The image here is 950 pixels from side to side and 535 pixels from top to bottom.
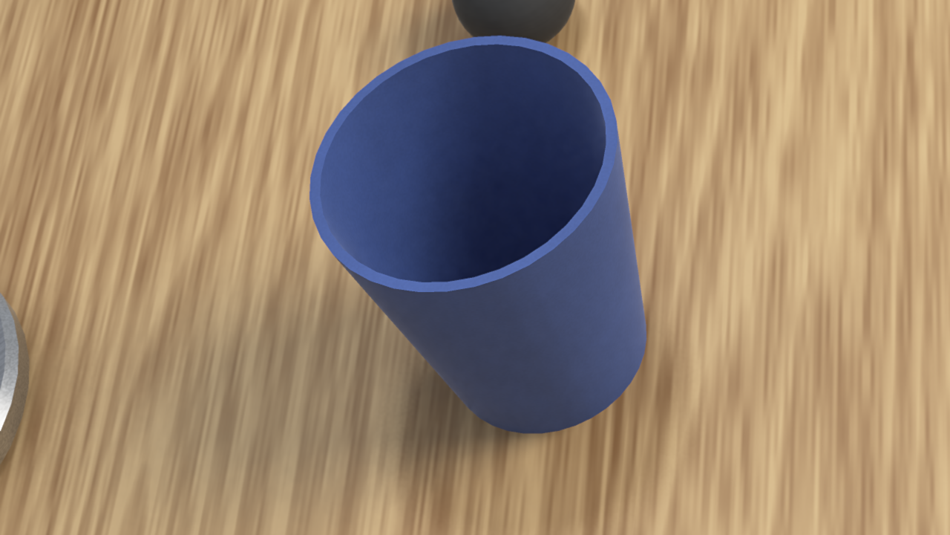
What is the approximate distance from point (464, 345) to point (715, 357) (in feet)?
0.28

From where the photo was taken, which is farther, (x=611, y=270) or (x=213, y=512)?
(x=213, y=512)

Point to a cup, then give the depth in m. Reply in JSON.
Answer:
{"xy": [479, 203], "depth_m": 0.688}

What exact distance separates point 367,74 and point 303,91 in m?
0.02

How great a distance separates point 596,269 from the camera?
62.3 cm

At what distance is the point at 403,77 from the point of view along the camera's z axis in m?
0.65

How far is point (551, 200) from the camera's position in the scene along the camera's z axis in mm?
686

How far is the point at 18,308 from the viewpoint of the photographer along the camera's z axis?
76.2cm

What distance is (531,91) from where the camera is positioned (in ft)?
2.15

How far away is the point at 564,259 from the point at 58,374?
0.679 feet

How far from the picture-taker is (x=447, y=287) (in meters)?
0.60

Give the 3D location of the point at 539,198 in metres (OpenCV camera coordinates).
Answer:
(0.019, -0.020, 0.687)

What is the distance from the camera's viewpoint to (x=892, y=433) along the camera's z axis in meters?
0.65

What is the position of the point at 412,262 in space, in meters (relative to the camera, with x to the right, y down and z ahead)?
(-0.018, -0.001, 0.678)

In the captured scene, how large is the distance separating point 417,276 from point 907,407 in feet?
0.47

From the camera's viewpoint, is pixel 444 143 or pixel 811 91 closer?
pixel 444 143

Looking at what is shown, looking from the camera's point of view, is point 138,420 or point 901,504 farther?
point 138,420

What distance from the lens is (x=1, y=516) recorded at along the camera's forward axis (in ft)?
2.35
